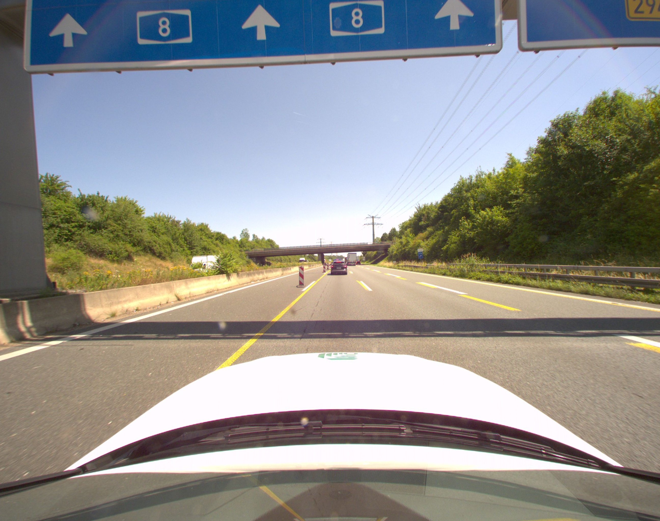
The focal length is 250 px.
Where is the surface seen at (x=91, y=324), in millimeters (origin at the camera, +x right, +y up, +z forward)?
(-6160, -1630, 6247)

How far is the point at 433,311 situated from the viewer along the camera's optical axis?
23.7ft

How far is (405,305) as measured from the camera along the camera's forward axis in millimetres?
8367

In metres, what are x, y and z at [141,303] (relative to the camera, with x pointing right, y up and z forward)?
(-6.38, -1.46, 8.15)

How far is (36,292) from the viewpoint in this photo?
19.5 ft

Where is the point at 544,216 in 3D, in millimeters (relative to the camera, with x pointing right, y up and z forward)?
(16871, 3375, 19822)

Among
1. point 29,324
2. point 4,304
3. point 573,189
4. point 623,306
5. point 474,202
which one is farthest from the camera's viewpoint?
point 474,202

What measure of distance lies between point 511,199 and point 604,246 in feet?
52.4

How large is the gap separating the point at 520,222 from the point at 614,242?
8.03 meters

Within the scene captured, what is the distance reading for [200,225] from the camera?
70720mm

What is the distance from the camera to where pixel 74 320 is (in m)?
6.06

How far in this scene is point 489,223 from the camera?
2472cm

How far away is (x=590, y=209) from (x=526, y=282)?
335 inches

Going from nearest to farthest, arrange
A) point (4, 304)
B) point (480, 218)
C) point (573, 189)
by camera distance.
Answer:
point (4, 304)
point (573, 189)
point (480, 218)

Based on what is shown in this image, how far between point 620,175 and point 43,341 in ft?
89.0

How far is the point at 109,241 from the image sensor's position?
36.7 m

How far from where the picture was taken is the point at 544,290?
11.6 metres

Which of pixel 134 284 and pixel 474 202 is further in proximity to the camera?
pixel 474 202

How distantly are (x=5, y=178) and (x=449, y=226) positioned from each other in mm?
44207

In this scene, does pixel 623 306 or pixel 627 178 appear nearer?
pixel 623 306

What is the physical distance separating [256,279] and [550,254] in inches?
848

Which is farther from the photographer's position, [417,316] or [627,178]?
[627,178]

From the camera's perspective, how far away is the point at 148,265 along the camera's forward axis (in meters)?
41.4
